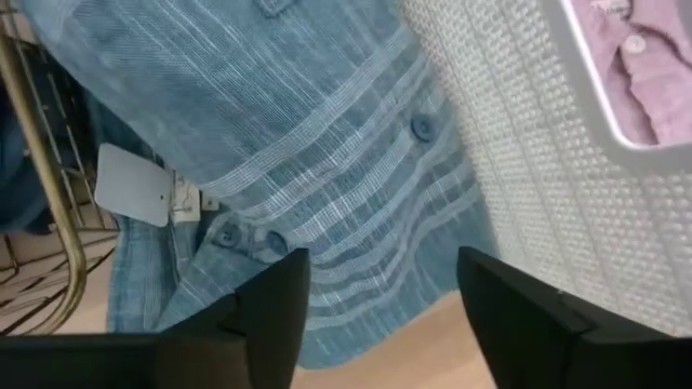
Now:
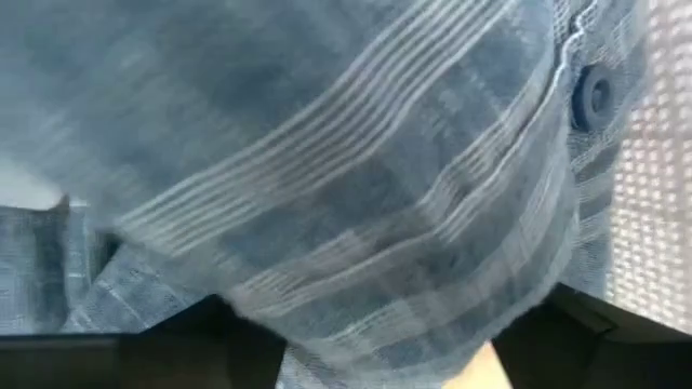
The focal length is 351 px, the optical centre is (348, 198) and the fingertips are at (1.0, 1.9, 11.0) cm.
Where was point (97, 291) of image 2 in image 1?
[192, 269]
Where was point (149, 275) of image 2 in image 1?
[219, 258]
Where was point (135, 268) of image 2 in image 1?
[211, 255]
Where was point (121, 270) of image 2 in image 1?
[204, 256]
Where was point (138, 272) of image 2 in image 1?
[213, 257]
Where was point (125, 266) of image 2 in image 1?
[206, 253]
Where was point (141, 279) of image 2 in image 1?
[215, 261]
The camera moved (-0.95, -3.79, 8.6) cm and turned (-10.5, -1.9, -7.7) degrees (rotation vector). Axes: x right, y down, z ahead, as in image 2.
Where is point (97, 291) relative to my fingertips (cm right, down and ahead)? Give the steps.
In image 1: (192, 269)
Lens distortion: small
With the camera's turn undone = (192, 269) rotated by (10.5, 1.9, 7.7) degrees = (204, 183)
Parallax in y = 183 − 291 = -108 px
Pixels from centre = 183 − 198 = -15 px
Depth = (focal length × move down − pixels from centre × move ahead) / parallax = (351 × (-3.79) − (-15) × 8.6) / (-108) = (-1330.29 − (-129)) / (-108) = -1201.29 / (-108) = 11.1 cm
Right of the camera = (x − centre x) × depth / focal length = (97 − 348) × 11.1 / 351 = -7.9 cm
Down from the camera = (y − centre y) × depth / focal length = (291 − 198) × 11.1 / 351 = 2.9 cm
From the fingertips = (right, down, depth) − fingertips = (-7.9, 2.9, 11.1) − (1.0, 1.9, 11.0) = (-8.9, 1.0, 0.1) cm
Would closing now pinch that exact spot? no
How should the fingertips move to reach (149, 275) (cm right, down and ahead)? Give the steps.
In image 1: (219, 258)
Lens distortion: small
With the camera's turn undone = (219, 258) rotated by (10.5, 1.9, 7.7) degrees = (231, 176)
Parallax in y = 176 − 275 = -99 px
Pixels from centre = 176 − 198 = -22 px
Depth = (focal length × move down − pixels from centre × move ahead) / parallax = (351 × (-3.79) − (-22) × 8.6) / (-99) = (-1330.29 − (-189.2)) / (-99) = -1141.09 / (-99) = 11.5 cm
Right of the camera = (x − centre x) × depth / focal length = (149 − 348) × 11.5 / 351 = -6.5 cm
Down from the camera = (y − centre y) × depth / focal length = (275 − 198) × 11.5 / 351 = 2.5 cm
From the fingertips = (right, down, depth) − fingertips = (-6.5, 2.5, 11.5) − (1.0, 1.9, 11.0) = (-7.5, 0.6, 0.5) cm
Would closing now pinch that exact spot? no
